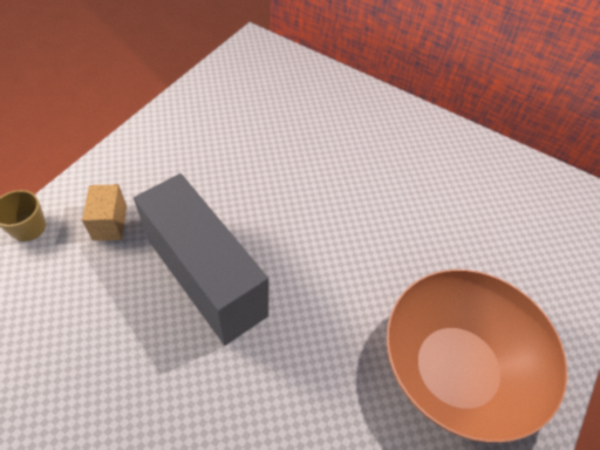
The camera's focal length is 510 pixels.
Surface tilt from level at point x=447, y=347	0 degrees
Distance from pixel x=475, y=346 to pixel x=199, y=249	14 inches
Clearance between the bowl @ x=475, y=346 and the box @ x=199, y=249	6 inches
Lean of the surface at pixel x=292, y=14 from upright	0 degrees
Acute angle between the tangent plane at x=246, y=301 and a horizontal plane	90 degrees
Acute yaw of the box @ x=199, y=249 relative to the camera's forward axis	42 degrees
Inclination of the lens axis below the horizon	55 degrees
